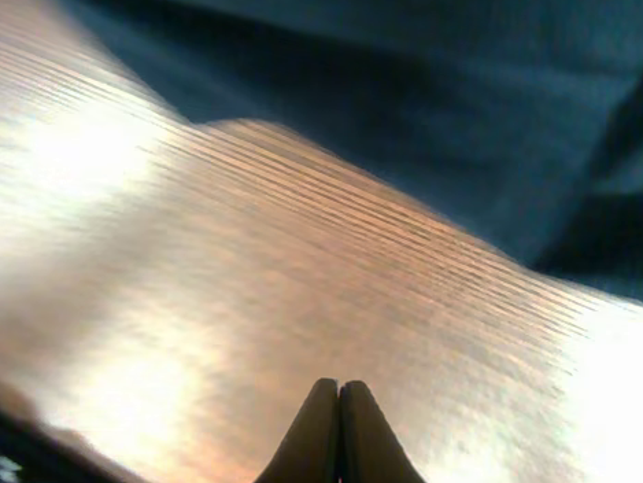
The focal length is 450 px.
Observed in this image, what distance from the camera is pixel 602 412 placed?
13.1 cm

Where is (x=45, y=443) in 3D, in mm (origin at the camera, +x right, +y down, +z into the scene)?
(-181, 133, 297)

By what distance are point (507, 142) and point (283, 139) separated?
0.209ft

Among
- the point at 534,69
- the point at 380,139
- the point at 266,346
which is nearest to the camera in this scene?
the point at 534,69

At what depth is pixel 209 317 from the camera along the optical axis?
7.16 inches

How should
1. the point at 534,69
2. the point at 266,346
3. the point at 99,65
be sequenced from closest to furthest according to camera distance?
the point at 534,69
the point at 99,65
the point at 266,346

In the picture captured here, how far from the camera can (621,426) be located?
0.131 metres

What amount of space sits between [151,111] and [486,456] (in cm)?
16.7

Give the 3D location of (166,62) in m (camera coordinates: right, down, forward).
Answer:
(-0.048, -0.055, 0.139)

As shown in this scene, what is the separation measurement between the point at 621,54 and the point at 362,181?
6.9cm

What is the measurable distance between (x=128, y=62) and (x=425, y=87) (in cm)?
9.6

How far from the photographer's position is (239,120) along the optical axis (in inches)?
5.41

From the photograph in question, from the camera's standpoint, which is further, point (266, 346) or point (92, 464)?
point (92, 464)

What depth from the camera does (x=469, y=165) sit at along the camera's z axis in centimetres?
11.6

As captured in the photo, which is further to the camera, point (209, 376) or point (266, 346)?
point (209, 376)

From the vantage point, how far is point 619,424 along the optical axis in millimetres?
131

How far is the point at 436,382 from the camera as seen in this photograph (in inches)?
5.95

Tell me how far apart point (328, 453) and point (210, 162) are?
10.9 cm

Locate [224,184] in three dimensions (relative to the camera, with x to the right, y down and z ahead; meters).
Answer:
(-0.032, -0.019, 0.150)

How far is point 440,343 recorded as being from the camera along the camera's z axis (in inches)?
5.66

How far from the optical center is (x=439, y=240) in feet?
0.421

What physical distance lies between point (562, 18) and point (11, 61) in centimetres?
18.0

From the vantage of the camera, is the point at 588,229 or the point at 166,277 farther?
the point at 166,277
